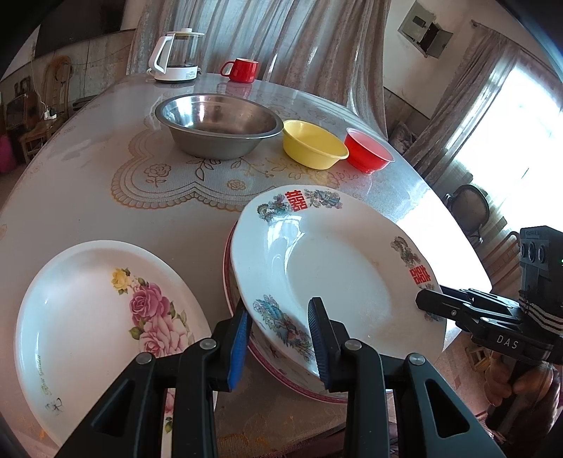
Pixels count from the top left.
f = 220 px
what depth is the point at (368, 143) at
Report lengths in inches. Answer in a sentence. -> From the look of it, the point at (368, 143) is 16.0 inches from the camera.
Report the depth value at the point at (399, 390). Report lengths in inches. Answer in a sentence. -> From where the picture was taken, the point at (399, 390) is about 2.3 inches away.
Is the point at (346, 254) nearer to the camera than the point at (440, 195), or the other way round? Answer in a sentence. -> Between the point at (346, 254) and the point at (440, 195), the nearer to the camera turns out to be the point at (346, 254).
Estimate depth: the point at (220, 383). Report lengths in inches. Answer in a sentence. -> The depth of the point at (220, 383) is 2.5 inches.
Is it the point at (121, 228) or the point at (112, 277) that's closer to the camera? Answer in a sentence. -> Of the point at (121, 228) and the point at (112, 277), the camera is closer to the point at (112, 277).
